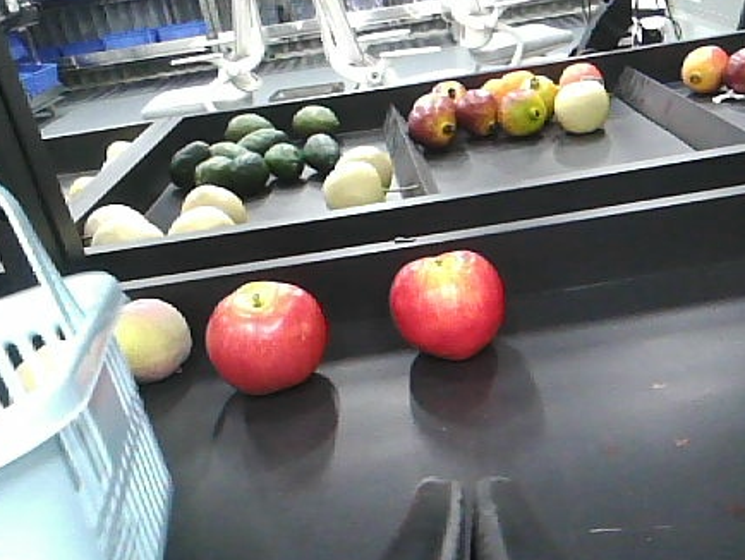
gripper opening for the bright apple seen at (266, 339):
0.10 m.
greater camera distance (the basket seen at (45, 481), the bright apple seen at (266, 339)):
The bright apple.
